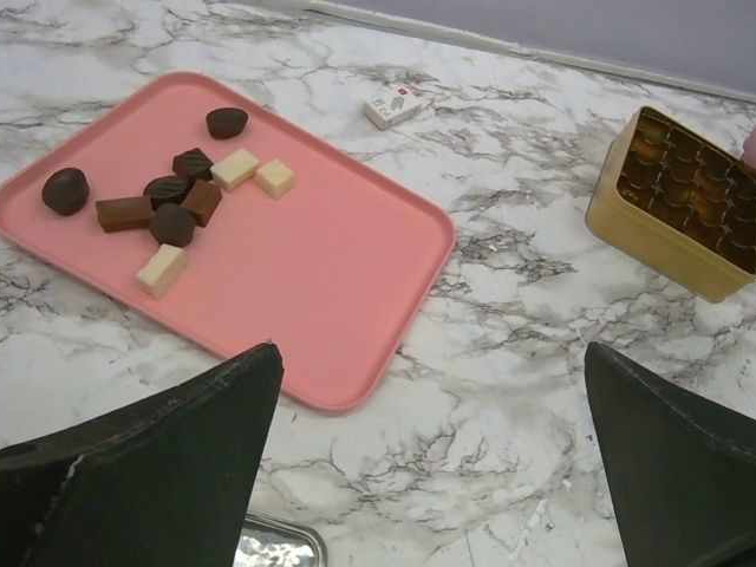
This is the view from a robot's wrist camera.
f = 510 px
Q: Placing a thin print of this photo face down on a lightbox and looking down through the paper, which side would the chocolate at (x=169, y=195) appear on: left or right?
A: Right.
Q: Does the chocolate at (x=169, y=195) fall inside the left half of the frame?
A: Yes.
